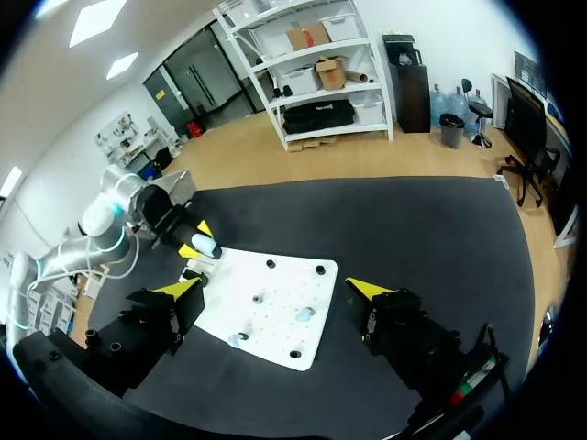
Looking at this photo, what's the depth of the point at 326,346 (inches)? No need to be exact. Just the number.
8
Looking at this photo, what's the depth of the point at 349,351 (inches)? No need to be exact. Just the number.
7
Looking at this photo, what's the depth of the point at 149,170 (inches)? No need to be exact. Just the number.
125
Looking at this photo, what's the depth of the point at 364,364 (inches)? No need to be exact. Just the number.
6
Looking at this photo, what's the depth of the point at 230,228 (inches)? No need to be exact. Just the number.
16
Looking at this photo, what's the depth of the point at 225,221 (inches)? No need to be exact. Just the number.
17
